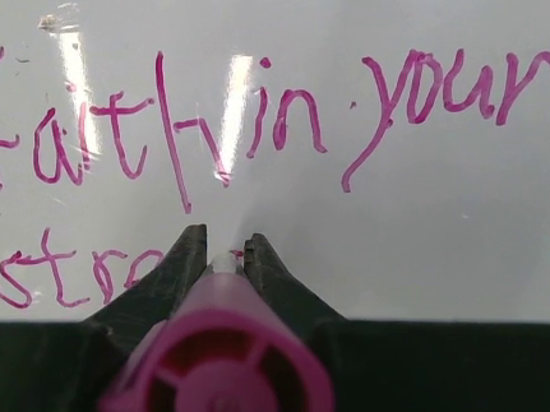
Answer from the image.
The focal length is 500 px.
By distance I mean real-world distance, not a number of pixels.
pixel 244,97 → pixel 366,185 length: 52 millimeters
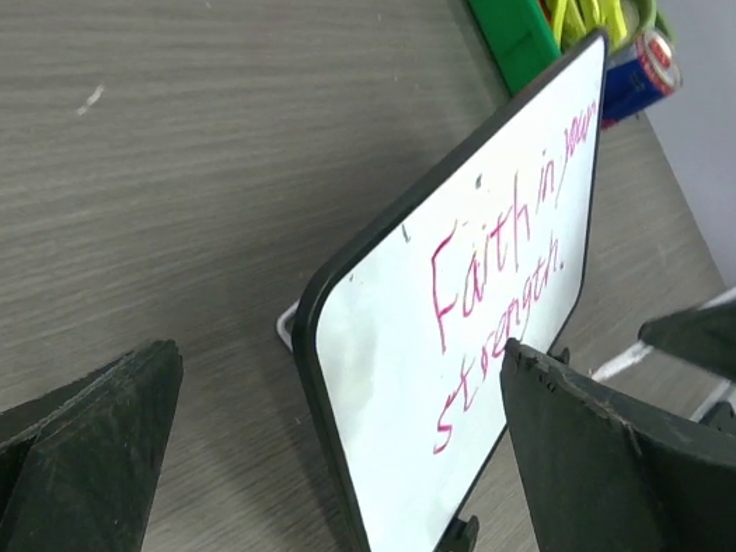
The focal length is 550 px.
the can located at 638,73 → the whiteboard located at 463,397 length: 291 millimeters
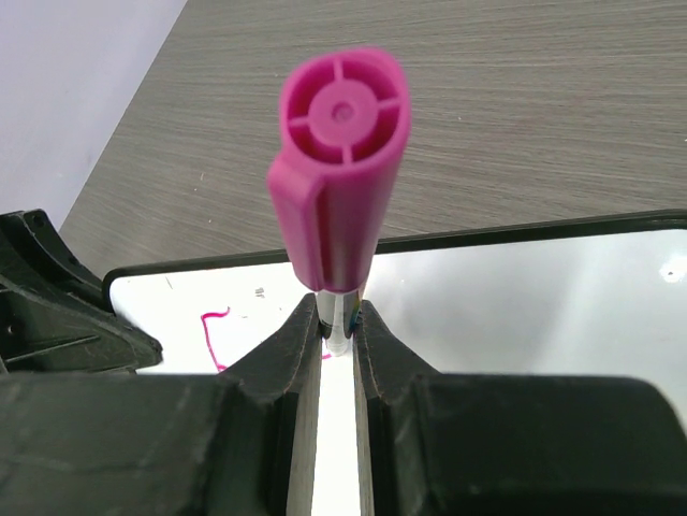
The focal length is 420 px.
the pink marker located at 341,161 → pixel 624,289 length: 126 millimeters
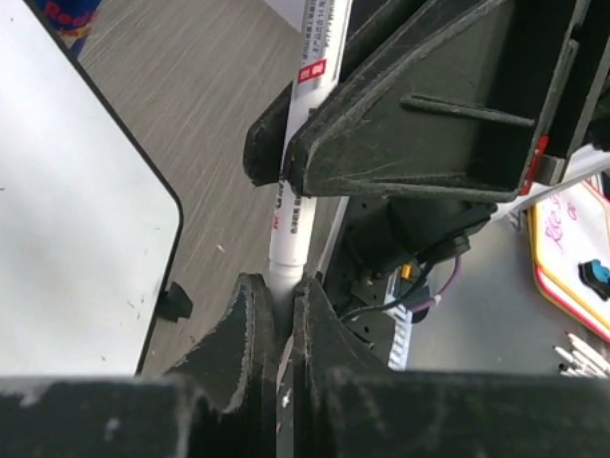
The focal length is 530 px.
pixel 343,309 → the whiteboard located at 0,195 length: 325 millimeters
